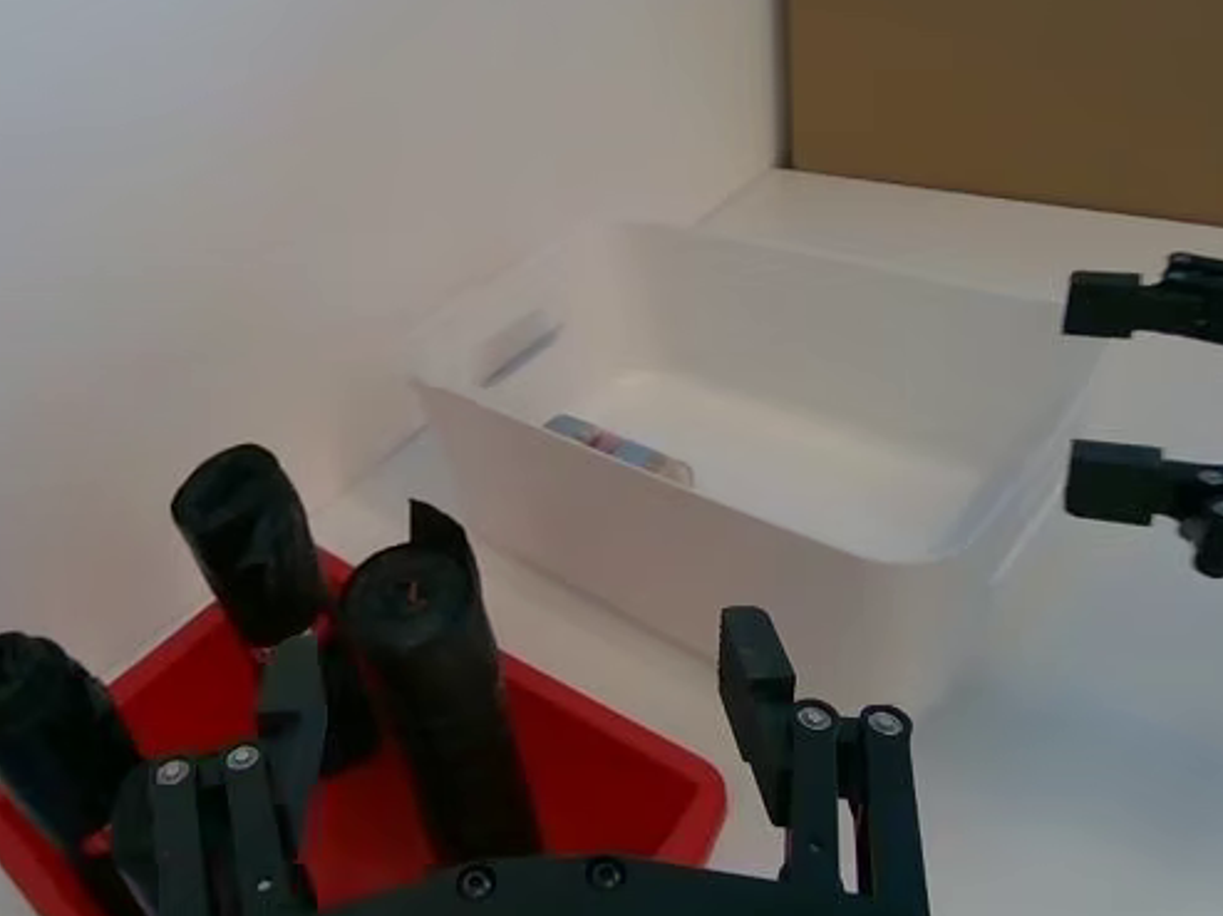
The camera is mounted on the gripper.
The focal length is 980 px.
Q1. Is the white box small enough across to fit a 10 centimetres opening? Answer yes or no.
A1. No

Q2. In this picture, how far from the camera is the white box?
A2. About 55.3 centimetres.

